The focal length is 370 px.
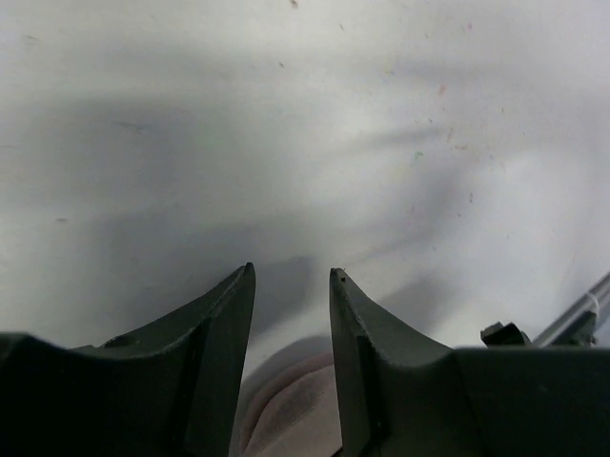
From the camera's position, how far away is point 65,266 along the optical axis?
11.2cm

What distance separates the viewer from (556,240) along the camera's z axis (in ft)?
1.199

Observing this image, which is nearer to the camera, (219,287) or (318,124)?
(219,287)

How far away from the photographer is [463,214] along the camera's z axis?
0.248 metres

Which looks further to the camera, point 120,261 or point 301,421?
point 301,421

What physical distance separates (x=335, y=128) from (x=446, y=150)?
9.0cm

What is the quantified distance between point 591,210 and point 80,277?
49.7 cm

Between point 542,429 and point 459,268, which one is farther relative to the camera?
point 459,268

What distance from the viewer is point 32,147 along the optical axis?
0.102m

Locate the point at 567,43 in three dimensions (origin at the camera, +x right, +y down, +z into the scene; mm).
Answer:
(206, -147, 288)

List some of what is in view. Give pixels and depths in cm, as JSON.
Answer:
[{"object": "sock", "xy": [291, 409], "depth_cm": 17.2}]

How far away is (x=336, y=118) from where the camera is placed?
0.540 ft

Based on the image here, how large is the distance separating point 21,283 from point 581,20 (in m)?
0.400

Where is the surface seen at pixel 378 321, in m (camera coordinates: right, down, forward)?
(0.018, 0.022, 0.091)

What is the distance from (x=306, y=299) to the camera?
0.176m

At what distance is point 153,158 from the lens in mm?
122

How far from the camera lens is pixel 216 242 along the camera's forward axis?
0.465 ft

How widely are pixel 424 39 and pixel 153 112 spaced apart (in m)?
0.143
